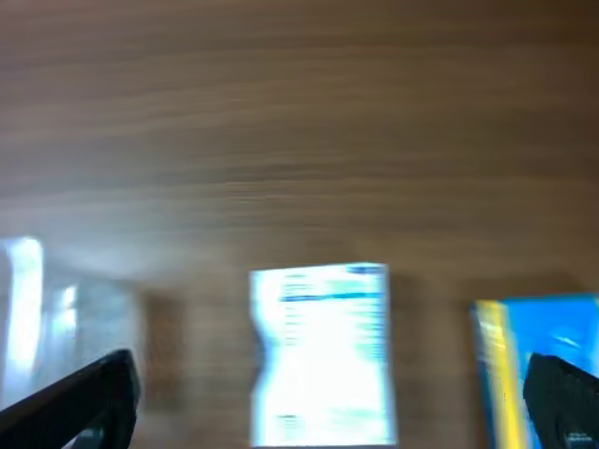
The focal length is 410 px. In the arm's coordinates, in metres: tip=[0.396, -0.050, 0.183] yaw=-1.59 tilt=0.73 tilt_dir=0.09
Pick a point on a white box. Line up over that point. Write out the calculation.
White box: at (322, 356)
Spot straight below the gripper: (366, 357)
Offset right in the picture ≈ -0.027 m
Offset up in the picture ≈ -0.001 m
Picture right, in the arm's axes = (cos(yaw), sin(yaw)) = (cos(-1.59), sin(-1.59)) = (-0.019, -1.000)
Picture up, in the arm's axes = (-sin(yaw), cos(yaw)) = (1.000, -0.019)
Move = offset right · picture right + offset up · picture up = -0.027 · (-0.019, -1.000) + (-0.001) · (1.000, -0.019) = (0.000, 0.027) m
New position = tip + move = (0.396, -0.050) + (0.000, 0.027) = (0.396, -0.023) m
Length of the move = √(0.000² + 0.027²) = 0.027 m
Lined up already (within 0.02 m)? 0.027 ≥ 0.02, so no
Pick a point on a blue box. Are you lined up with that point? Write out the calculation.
Blue box: at (555, 327)
Spot straight below the gripper: (366, 357)
Offset right in the picture ≈ 0.118 m
Offset up in the picture ≈ 0.018 m
Picture right, in the arm's axes = (cos(yaw), sin(yaw)) = (cos(-1.59), sin(-1.59)) = (-0.019, -1.000)
Picture up, in the arm's axes = (-sin(yaw), cos(yaw)) = (1.000, -0.019)
Move = offset right · picture right + offset up · picture up = 0.118 · (-0.019, -1.000) + 0.018 · (1.000, -0.019) = (0.016, -0.118) m
New position = tip + move = (0.396, -0.050) + (0.016, -0.118) = (0.412, -0.168) m
Length of the move = √(0.016² + (-0.118)²) = 0.119 m
Lined up (within 0.02 m)? 0.119 ≥ 0.02, so no
